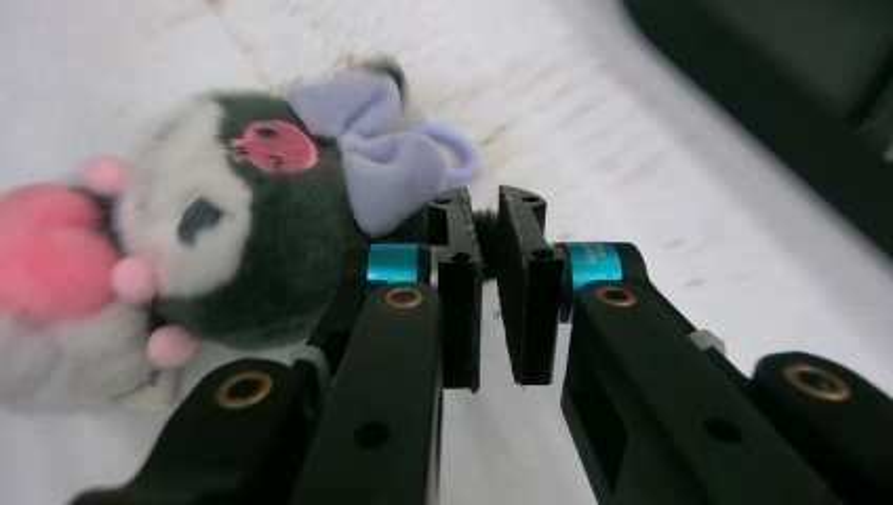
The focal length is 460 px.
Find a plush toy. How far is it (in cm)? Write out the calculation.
Location: (177, 253)
Endpoints: (187, 107), (258, 348)
Size in pixels = √((258 - 187)² + (348 - 107)²) = 251 px
Real size ≈ 6.6 cm
Depth = focal length · real size / size in pixels = 460 · 6.6 / 251 = 12.1 cm
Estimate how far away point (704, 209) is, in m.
0.16
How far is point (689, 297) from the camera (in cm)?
14.7
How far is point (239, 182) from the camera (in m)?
0.12
